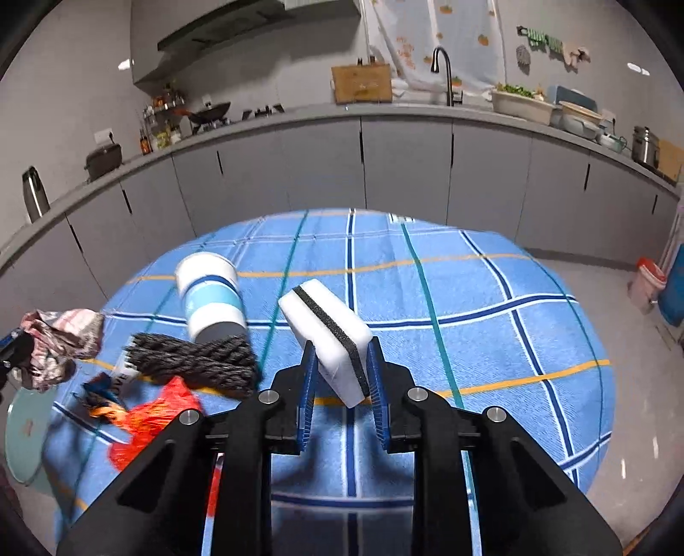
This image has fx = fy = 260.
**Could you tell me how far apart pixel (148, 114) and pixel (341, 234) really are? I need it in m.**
Just about 2.249 m.

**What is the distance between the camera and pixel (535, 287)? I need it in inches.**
Estimated at 8.6 in.

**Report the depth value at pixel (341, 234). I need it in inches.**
Roughly 14.6 in from the viewpoint.

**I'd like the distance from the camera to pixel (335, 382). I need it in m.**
It's about 0.121 m away.

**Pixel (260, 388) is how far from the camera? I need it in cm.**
19.5 cm or so.

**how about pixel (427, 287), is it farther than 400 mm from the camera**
No.

